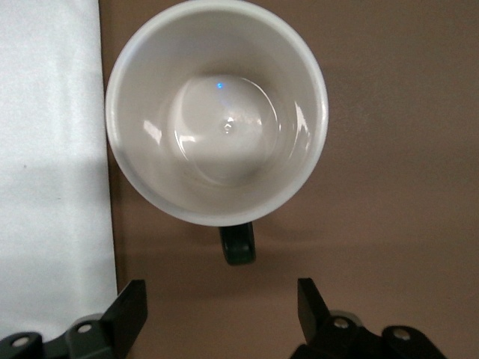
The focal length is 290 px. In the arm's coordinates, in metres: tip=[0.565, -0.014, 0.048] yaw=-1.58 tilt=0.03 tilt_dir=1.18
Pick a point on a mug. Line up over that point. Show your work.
Mug: at (224, 135)
Going straight down, the gripper lands at: (228, 251)
Error right in the image ≈ -0.001 m
Error up in the image ≈ 0.087 m
Image right, in the arm's axes = (cos(yaw), sin(yaw)) = (cos(-1.58), sin(-1.58)) = (-0.009, -1.000)
Image up, in the arm's axes = (-sin(yaw), cos(yaw)) = (1.000, -0.009)
Move = error right × image right + error up × image up = -0.001 × (-0.009, -1.000) + 0.087 × (1.000, -0.009) = (0.087, 0.000) m
Goal = tip + move = (0.565, -0.014) + (0.087, 0.000) = (0.652, -0.014) m
Distance to move = √(0.087² + 0.000²) = 0.087 m
Lined up before the move (within 0.02 m)? 0.087 ≥ 0.02, so no
